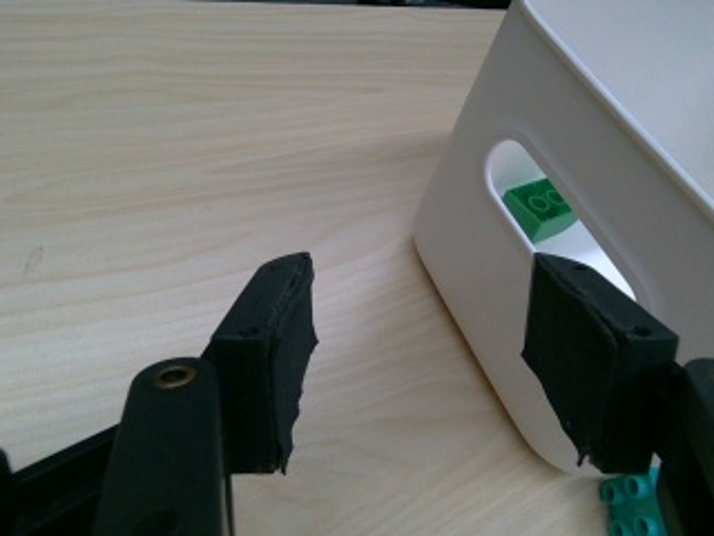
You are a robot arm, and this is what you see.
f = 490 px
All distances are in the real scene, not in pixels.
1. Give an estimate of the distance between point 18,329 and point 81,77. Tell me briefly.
The distance is about 0.171m.
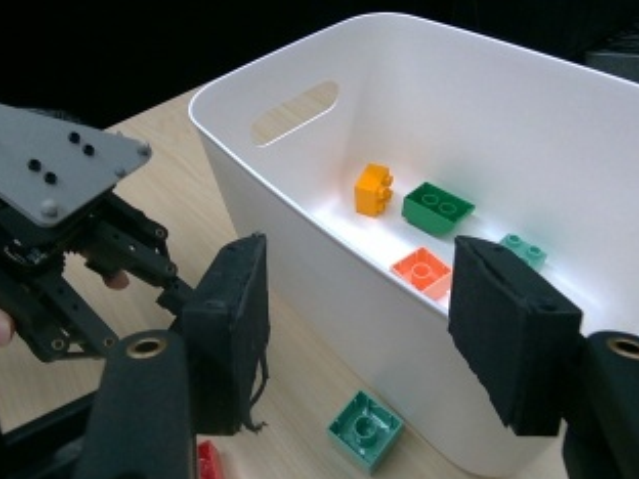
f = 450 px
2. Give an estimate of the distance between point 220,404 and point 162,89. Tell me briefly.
The distance is about 0.883m.
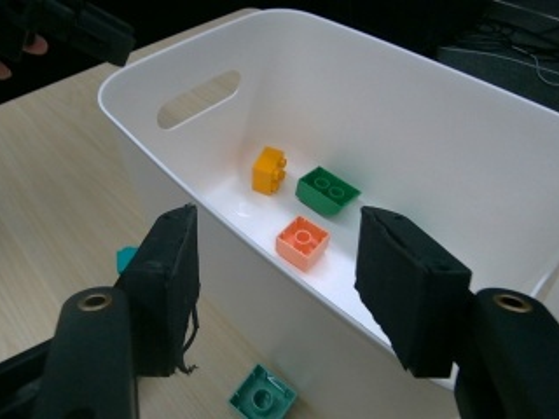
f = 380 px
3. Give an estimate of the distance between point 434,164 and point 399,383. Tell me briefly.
The distance is about 0.190m.
